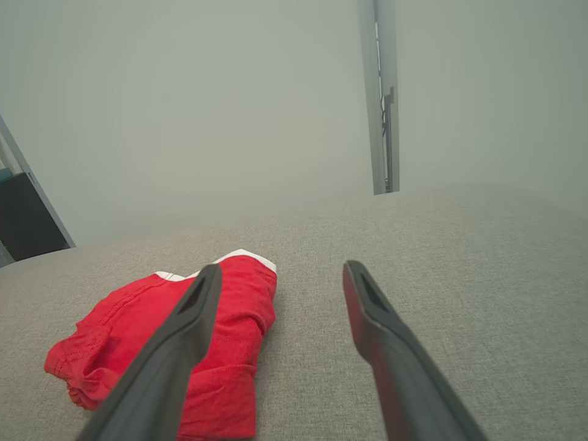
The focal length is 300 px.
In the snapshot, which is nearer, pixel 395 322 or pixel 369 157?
pixel 395 322

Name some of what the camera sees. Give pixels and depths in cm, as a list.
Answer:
- folded garment (229,344): 20.1 cm
- dark box (18,217): 142.4 cm

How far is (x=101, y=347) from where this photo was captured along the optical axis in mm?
200

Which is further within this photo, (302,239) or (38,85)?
(38,85)

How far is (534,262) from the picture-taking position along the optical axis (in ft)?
0.948

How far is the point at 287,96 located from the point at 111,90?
0.436 m

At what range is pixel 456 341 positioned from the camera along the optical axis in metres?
0.225

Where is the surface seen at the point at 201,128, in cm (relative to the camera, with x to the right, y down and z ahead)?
(-23.6, -23.3, 77.5)

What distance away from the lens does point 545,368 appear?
19.8cm

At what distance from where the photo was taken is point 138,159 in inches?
32.05

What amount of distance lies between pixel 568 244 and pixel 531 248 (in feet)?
0.128

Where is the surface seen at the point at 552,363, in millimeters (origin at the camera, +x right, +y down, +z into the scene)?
(176, 97, 200)

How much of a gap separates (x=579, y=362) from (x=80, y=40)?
39.21 inches

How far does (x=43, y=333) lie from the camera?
1.043ft

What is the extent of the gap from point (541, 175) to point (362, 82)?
20.42 inches

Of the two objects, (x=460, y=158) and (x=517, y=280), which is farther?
(x=460, y=158)

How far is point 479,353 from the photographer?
21.4cm

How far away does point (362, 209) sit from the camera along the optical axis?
0.467 meters
